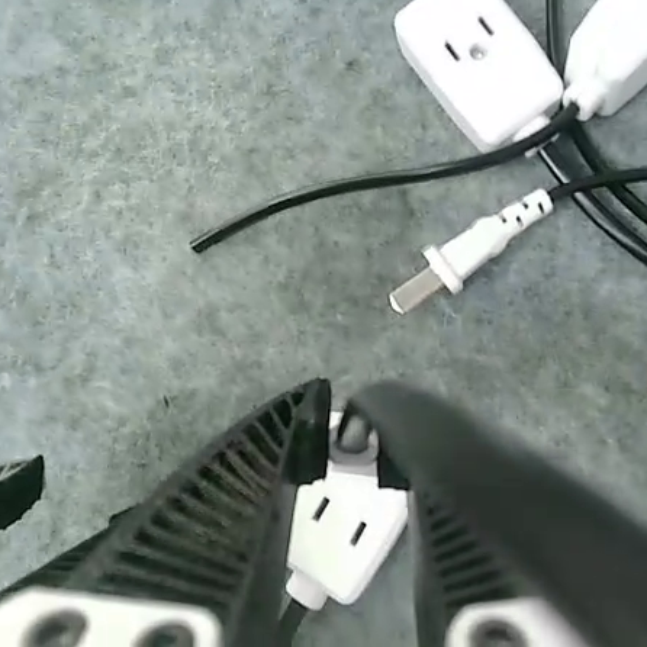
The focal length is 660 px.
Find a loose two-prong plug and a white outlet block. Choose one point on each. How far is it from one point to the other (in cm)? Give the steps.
Loose two-prong plug: at (464, 254), depth ~ 19.4 cm
White outlet block: at (341, 524), depth ~ 19.6 cm
Gap across the image ~ 8.8 cm
Depth gap = 19.6 - 19.4 = 0.2 cm
Straight-line distance = sqrt(gap across the image**2 + depth gap**2) = sqrt(8.8**2 + 0.2**2) = 8.8 cm
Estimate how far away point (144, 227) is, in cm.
25.7
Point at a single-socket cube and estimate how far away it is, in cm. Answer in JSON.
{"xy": [479, 51], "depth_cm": 20.5}
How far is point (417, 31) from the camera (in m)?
0.208
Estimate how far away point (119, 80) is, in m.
0.264
